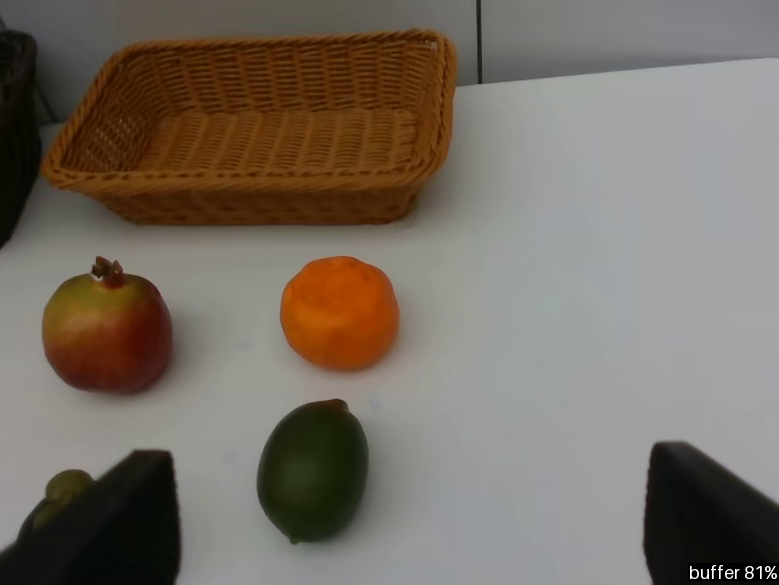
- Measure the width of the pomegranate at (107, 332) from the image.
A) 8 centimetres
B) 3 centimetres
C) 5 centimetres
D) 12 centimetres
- A)
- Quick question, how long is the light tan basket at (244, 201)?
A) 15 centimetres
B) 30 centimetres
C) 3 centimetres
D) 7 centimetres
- B)
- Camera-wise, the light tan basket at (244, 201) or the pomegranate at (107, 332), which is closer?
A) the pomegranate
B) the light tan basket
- A)
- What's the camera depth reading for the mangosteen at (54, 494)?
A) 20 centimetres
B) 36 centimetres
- B)
